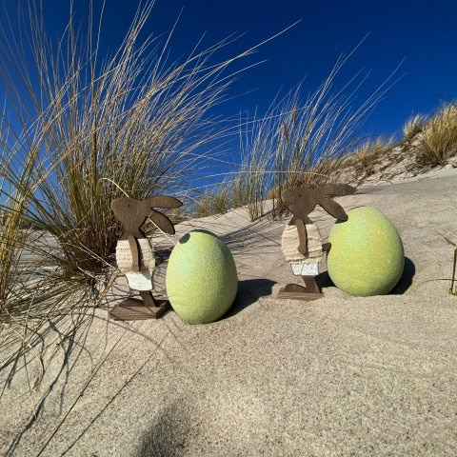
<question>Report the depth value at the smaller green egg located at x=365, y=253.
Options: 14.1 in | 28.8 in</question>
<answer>28.8 in</answer>
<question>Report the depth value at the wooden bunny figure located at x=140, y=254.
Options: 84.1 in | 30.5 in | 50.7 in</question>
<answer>30.5 in</answer>
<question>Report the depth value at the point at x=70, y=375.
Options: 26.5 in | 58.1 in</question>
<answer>26.5 in</answer>
